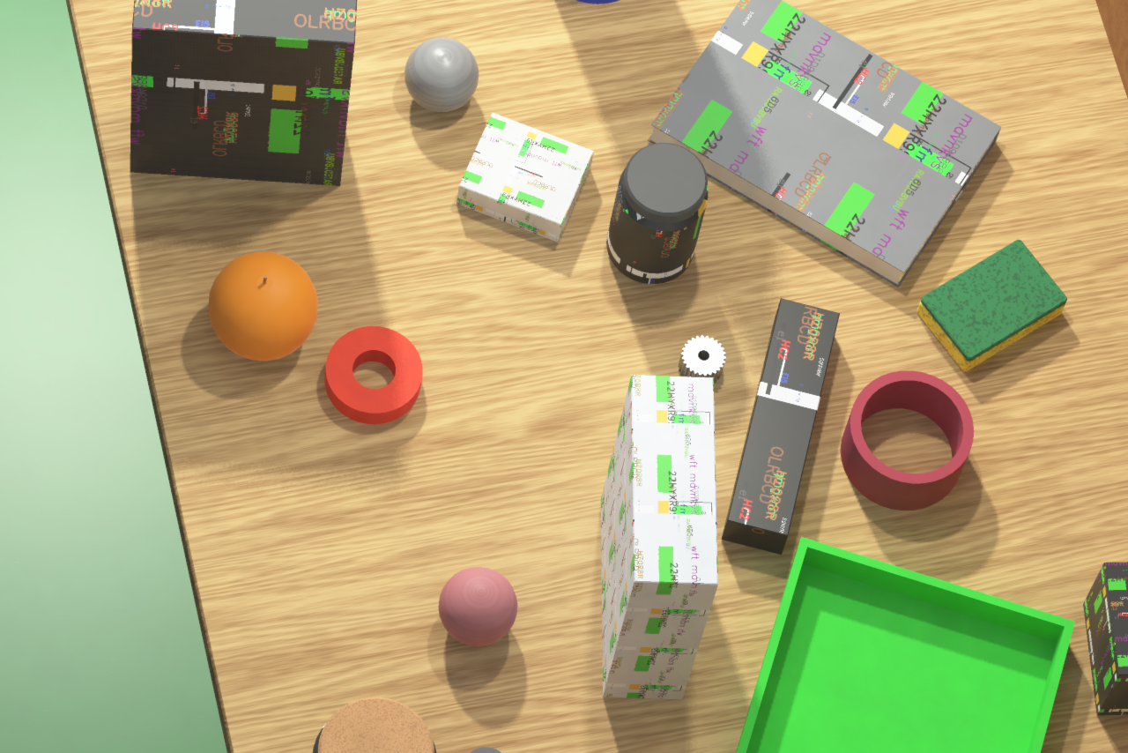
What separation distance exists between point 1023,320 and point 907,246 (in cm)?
10.4

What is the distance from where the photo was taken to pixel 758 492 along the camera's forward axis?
3.239m

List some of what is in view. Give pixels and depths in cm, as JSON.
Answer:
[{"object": "gear", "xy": [702, 359], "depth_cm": 331.5}]

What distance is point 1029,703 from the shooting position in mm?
3221

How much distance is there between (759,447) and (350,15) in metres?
0.436

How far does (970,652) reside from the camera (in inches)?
127.32

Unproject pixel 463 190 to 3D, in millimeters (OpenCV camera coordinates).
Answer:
(-76, -140, 3338)

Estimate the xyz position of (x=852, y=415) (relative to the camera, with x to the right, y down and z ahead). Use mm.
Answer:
(212, 29, 3259)

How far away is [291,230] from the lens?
333.7cm

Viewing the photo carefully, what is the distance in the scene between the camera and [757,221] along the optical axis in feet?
11.083

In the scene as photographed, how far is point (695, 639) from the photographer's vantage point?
122.02 inches

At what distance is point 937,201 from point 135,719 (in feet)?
3.681

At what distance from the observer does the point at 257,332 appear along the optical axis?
3.231m

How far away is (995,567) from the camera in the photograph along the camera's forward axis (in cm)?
326.9

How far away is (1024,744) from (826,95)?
0.536 meters
